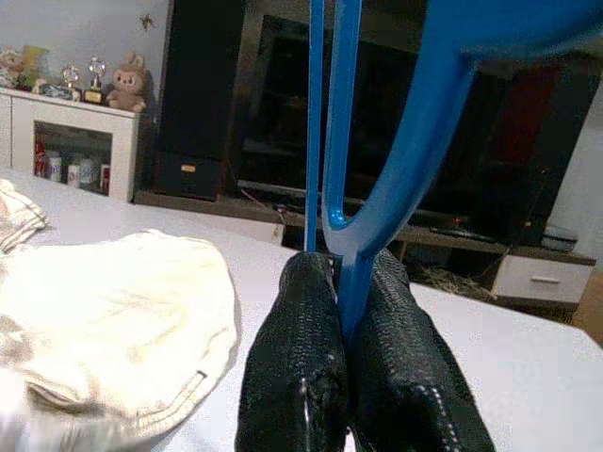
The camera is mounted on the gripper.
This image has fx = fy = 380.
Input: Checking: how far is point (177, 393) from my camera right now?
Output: approx. 27.1 cm
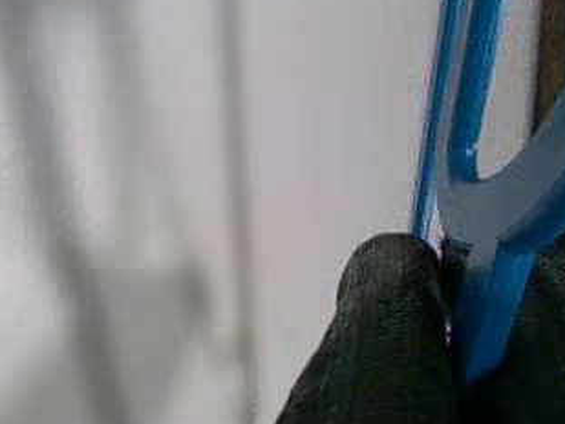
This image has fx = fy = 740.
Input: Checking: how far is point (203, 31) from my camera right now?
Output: approx. 17.2 cm
